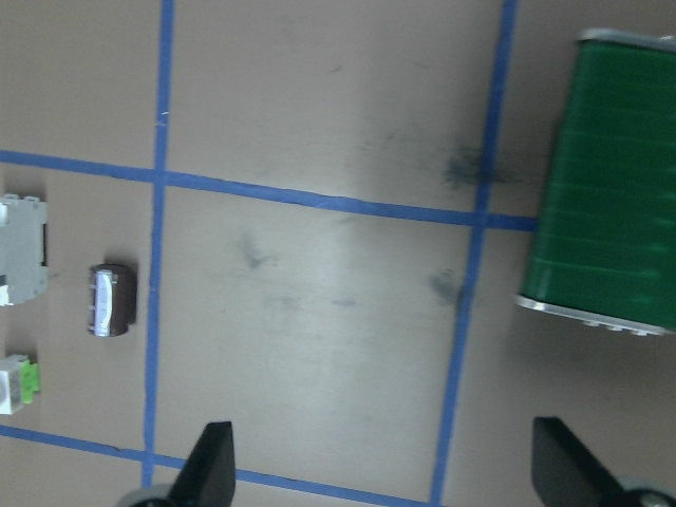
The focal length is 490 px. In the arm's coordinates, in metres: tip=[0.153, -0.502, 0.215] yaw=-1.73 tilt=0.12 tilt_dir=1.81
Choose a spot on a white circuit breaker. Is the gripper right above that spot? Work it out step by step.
White circuit breaker: at (24, 280)
Going straight down, the gripper lands at: (388, 286)
Gap right in the image ≈ -0.287 m
Gap up in the image ≈ 0.005 m
Image right, in the arm's axes = (cos(yaw), sin(yaw)) = (cos(-1.73), sin(-1.73)) = (-0.159, -0.987)
Image up, in the arm's axes = (-sin(yaw), cos(yaw)) = (0.987, -0.159)
Move = gap right * image right + gap up * image up = -0.287 * (-0.159, -0.987) + 0.005 * (0.987, -0.159) = (0.051, 0.282) m
Goal = tip + move = (0.153, -0.502) + (0.051, 0.282) = (0.204, -0.220) m
Distance to move = sqrt(0.051^2 + 0.282^2) = 0.287 m
Lined up (within 0.02 m)? 0.287 >= 0.02, so no
